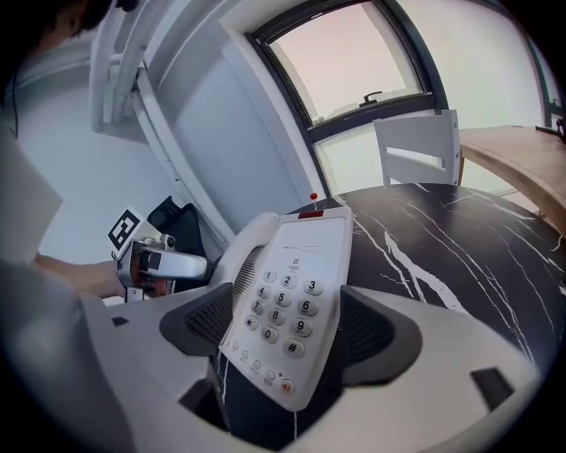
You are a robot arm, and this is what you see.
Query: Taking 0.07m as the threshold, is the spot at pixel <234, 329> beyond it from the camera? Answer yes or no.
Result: Yes
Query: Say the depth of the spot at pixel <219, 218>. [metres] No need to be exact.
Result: Roughly 0.89m.
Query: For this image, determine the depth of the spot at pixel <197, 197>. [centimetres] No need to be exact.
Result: Close to 80cm.
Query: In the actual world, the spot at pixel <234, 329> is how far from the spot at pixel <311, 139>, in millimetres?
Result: Roughly 968mm.
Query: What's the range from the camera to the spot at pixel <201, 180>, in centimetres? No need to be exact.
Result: The depth is 93cm.
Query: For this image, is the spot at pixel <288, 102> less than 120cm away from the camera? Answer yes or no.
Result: Yes
